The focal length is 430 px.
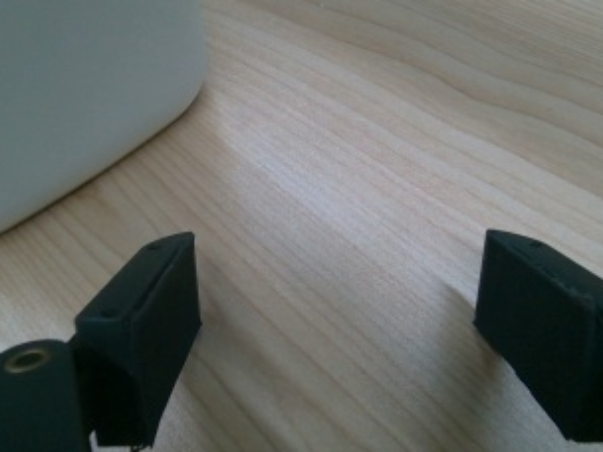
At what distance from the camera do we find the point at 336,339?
10.3 centimetres

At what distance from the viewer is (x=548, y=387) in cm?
6.8

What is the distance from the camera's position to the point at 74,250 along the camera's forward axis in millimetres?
116

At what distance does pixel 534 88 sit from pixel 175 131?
0.120 m

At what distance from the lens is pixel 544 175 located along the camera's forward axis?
126 mm

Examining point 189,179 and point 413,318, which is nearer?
point 413,318

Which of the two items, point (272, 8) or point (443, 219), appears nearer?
point (443, 219)

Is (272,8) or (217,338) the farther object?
(272,8)

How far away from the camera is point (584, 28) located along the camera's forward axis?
0.160 meters

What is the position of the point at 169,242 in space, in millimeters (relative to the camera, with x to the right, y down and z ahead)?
(-26, 3, 84)

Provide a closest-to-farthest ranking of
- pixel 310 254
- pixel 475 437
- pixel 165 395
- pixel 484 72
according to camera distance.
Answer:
pixel 165 395
pixel 475 437
pixel 310 254
pixel 484 72

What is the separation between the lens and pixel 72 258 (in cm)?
11.4

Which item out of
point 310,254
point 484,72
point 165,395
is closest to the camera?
point 165,395

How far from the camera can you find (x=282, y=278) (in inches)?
4.36

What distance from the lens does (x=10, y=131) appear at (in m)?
0.098

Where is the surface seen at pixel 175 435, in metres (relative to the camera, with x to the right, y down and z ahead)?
(-0.027, 0.045, 0.093)

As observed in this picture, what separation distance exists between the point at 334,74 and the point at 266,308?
0.086 meters

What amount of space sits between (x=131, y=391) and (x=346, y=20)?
15.0 cm

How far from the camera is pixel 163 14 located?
0.110 metres

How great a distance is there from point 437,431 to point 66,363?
0.075 m

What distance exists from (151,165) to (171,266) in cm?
6.4

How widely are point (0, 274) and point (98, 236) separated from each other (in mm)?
26

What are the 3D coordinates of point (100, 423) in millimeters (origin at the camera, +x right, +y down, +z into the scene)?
(-30, 29, 63)
